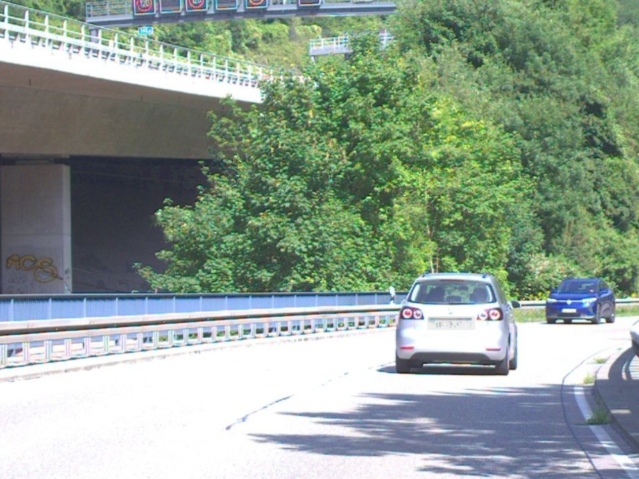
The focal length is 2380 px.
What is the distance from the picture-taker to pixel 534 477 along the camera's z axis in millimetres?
17977

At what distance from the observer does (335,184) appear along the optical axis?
68.7 metres

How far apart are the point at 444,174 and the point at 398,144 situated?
2278 millimetres

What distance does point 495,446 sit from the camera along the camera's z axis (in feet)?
70.0

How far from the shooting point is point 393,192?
76.9 m

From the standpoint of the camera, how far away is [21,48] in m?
67.7

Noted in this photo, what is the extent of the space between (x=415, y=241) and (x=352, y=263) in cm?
693

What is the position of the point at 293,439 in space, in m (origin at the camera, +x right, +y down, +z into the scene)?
(-0.24, 1.81, 21.55)

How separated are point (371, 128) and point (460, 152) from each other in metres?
4.36

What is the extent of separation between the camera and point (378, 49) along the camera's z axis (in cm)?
7702

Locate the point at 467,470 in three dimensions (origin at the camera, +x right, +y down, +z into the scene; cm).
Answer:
(116, 180, 1859)

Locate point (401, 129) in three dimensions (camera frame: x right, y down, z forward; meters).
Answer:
(2.64, -3.53, 76.50)

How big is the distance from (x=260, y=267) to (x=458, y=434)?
4576cm

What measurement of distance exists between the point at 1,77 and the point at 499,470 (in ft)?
201

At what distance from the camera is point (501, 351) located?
34.9 m

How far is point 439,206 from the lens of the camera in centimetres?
7659

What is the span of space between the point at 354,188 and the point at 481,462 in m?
50.6

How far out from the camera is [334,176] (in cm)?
6878
